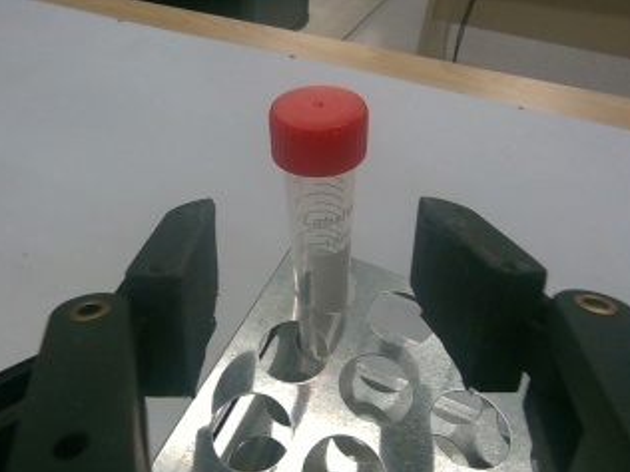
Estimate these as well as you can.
**camera to pixel (619, 271) distance pls
Report lengths in centimetres.**
24.5 centimetres

**In this image, is pixel (321, 28) over 110 centimetres away from the camera?**
yep

**What depth would a depth sensor at the camera report for pixel (132, 220)? Report lengths in centimetres.**
24.9 centimetres

